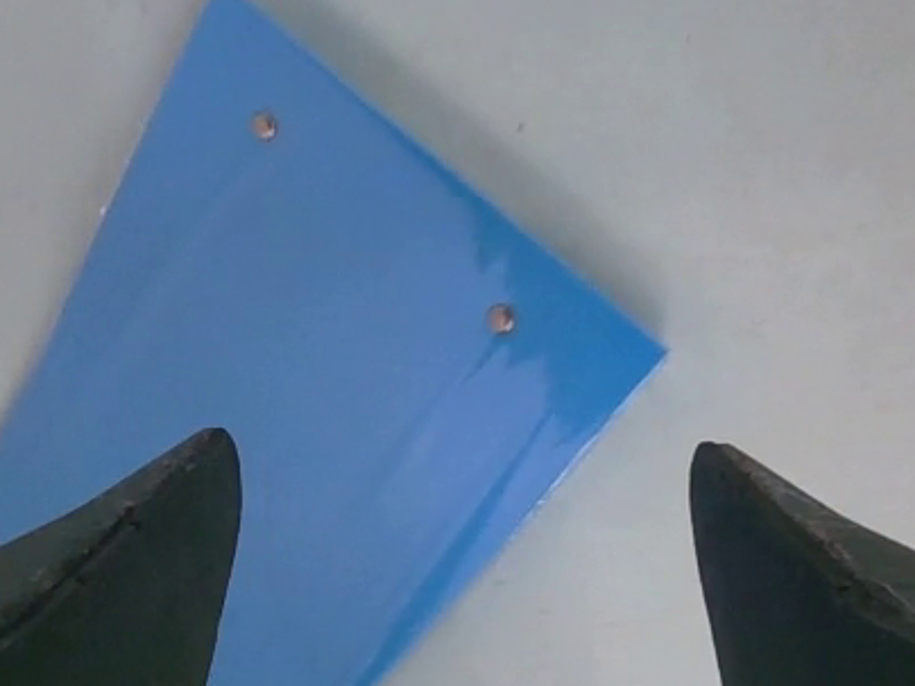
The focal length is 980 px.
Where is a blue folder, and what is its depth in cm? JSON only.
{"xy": [313, 306], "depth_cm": 29.2}
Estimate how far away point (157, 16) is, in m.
0.30
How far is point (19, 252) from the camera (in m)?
0.34
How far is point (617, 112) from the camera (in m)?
0.26
